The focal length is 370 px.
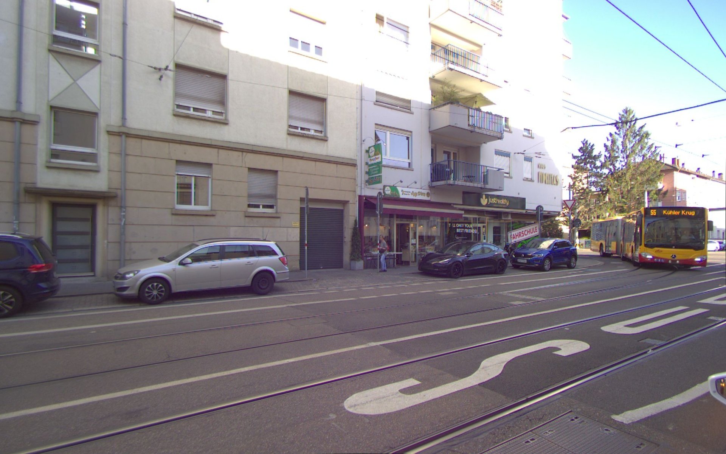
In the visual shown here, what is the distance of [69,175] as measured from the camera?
36.8 ft

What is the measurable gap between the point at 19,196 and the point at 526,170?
2509cm

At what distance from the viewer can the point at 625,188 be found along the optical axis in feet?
181

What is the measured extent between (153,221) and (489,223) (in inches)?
787

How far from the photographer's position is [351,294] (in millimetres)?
9793

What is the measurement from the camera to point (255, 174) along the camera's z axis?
1454 cm

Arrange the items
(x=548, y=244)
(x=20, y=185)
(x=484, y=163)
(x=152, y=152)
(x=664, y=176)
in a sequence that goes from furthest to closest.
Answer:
(x=664, y=176) → (x=484, y=163) → (x=548, y=244) → (x=152, y=152) → (x=20, y=185)

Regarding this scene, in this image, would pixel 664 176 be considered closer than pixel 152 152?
No

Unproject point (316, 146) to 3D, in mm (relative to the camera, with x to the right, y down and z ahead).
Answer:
(-2096, -3390, 15870)

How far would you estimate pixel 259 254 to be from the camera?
10576mm

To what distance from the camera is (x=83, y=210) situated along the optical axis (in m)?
11.8

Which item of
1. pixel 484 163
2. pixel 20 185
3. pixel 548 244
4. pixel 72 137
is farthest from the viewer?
pixel 484 163

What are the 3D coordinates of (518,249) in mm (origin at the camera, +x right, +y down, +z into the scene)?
(7674, 967, 18683)

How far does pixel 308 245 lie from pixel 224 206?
12.7 ft

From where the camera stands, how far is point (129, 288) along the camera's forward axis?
28.9 feet

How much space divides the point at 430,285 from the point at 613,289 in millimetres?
4940

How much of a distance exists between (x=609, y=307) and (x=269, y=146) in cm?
1210

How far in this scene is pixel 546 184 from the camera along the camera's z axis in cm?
2584

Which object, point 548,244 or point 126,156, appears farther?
point 548,244

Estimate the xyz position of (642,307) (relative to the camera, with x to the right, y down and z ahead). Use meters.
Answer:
(5.86, 1.58, 7.87)

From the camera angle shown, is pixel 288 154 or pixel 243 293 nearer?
pixel 243 293

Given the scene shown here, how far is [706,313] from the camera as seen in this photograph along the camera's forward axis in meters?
7.18

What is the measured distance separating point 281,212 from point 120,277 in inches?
267
